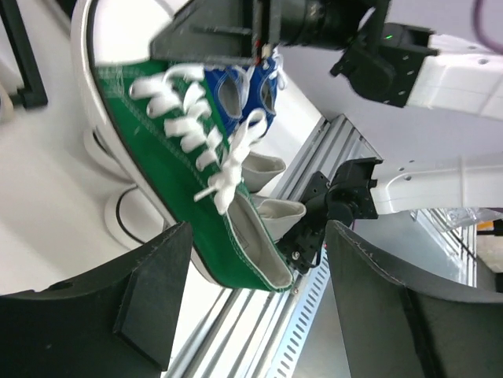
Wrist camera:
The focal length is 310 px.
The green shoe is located 11.8 cm from the end effector's fingertips.
